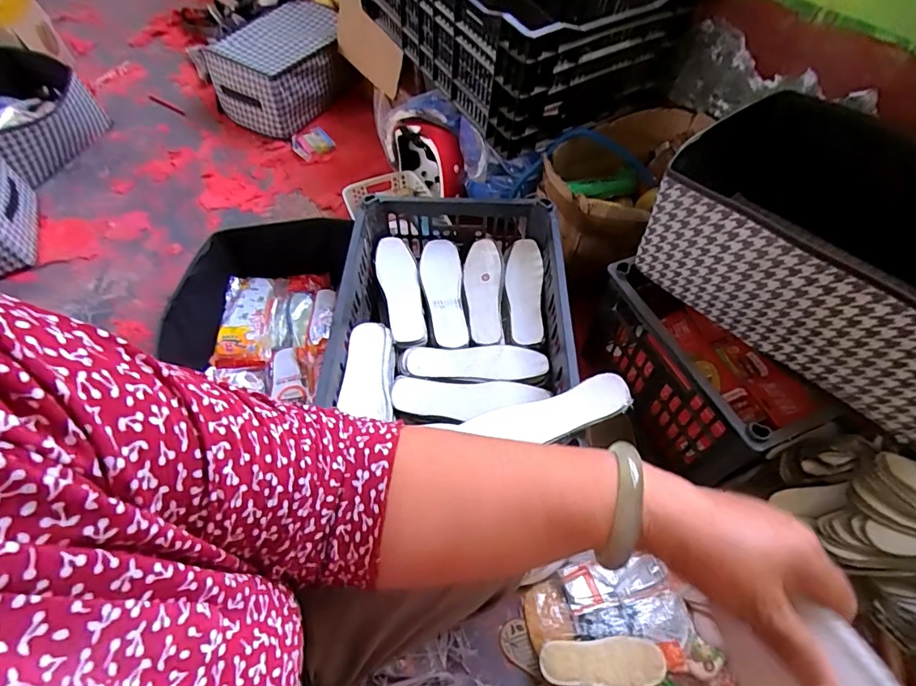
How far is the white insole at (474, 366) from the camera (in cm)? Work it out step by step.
Endpoints: (399, 362), (549, 364)
Actual size: about 23.7 cm
Size in pixels = sqrt((549 - 399)^2 + (364 - 362)^2) = 150 px
Focal length: about 490 px
Distance from the camera = focal length * actual size / size in pixels = 490 * 23.7 / 150 = 77.4 cm
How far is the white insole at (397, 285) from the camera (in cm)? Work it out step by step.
Endpoints: (390, 236), (409, 346)
Actual size: about 19.2 cm
Size in pixels = sqrt((409 - 390)^2 + (346 - 236)^2) = 112 px
Distance from the camera = focal length * actual size / size in pixels = 490 * 19.2 / 112 = 84.0 cm
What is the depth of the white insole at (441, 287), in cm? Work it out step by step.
Endpoints: (436, 239), (449, 348)
Actual size: about 18.8 cm
Size in pixels = sqrt((449 - 436)^2 + (348 - 239)^2) = 110 px
Distance from the camera = focal length * actual size / size in pixels = 490 * 18.8 / 110 = 83.7 cm
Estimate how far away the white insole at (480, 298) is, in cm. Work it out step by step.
Endpoints: (482, 238), (483, 345)
Actual size: about 18.5 cm
Size in pixels = sqrt((483 - 482)^2 + (345 - 238)^2) = 107 px
Distance from the camera = focal length * actual size / size in pixels = 490 * 18.5 / 107 = 84.7 cm
